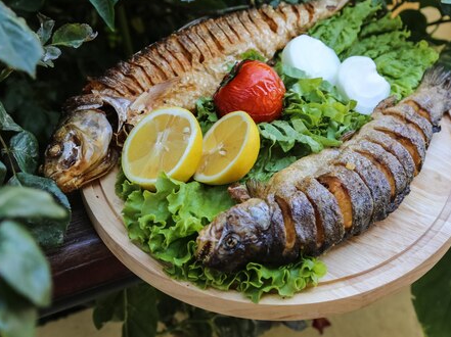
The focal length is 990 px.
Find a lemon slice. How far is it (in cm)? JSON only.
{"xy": [163, 147], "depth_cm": 81.5}
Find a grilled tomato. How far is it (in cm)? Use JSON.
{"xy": [252, 92], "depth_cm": 85.9}
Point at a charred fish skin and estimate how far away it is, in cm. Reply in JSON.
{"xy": [184, 70], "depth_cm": 90.7}
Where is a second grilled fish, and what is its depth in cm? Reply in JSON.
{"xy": [334, 184], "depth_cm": 79.0}
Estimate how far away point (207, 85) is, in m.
0.906
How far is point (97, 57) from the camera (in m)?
1.049
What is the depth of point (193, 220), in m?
0.768
